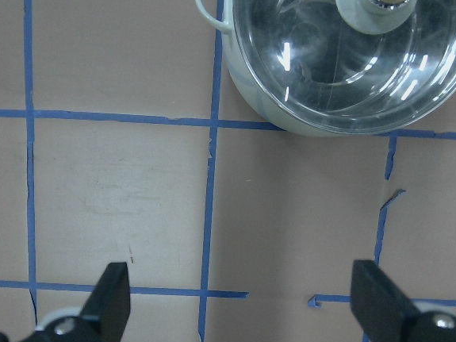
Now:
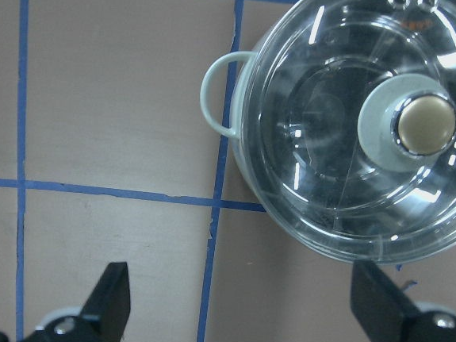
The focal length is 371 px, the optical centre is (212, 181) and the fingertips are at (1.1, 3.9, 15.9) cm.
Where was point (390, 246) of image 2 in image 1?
[382, 119]
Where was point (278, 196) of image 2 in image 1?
[271, 78]
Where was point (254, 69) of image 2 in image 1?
out of view
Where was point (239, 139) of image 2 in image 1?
[231, 30]
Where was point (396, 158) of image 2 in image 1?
[371, 19]
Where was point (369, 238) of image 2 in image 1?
[361, 116]
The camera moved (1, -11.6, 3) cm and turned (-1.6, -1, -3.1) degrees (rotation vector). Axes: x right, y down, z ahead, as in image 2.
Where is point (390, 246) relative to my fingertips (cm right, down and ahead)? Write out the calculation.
Match in image 1: (382, 119)
Lens distortion: small
Without the rotation = (382, 119) rotated by (1.6, 1, 3.1) degrees = (394, 117)
Shift in y = 117 − 246 = -129 px
Pixels from centre = 117 − 181 = -64 px
Depth = (focal length × move down − pixels from centre × move ahead) / shift = (371 × (-11.6) − (-64) × 3) / (-129) = (-4303.6 − (-192)) / (-129) = -4111.6 / (-129) = 31.9 cm
Right of the camera = (x − centre x) × depth / focal length = (390 − 212) × 31.9 / 371 = 15.3 cm
Down from the camera = (y − centre y) × depth / focal length = (246 − 181) × 31.9 / 371 = 5.6 cm
Offset = (right, down, depth) − fingertips = (15.3, 5.6, 31.9) − (1.1, 3.9, 15.9) = (14.2, 1.7, 16.0) cm
If I closed now, would that point be between the fingertips? no
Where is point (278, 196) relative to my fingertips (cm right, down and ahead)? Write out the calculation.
Match in image 1: (271, 78)
Lens distortion: small
Without the rotation = (271, 78) rotated by (1.6, 1, 3.1) degrees = (284, 70)
Shift in y = 70 − 196 = -126 px
Pixels from centre = 70 − 181 = -111 px
Depth = (focal length × move down − pixels from centre × move ahead) / shift = (371 × (-11.6) − (-111) × 3) / (-126) = (-4303.6 − (-333)) / (-126) = -3970.6 / (-126) = 31.5 cm
Right of the camera = (x − centre x) × depth / focal length = (278 − 212) × 31.5 / 371 = 5.6 cm
Down from the camera = (y − centre y) × depth / focal length = (196 − 181) × 31.5 / 371 = 1.3 cm
Offset = (right, down, depth) − fingertips = (5.6, 1.3, 31.5) − (1.1, 3.9, 15.9) = (4.5, -2.6, 15.6) cm
If I closed now, would that point be between the fingertips? no
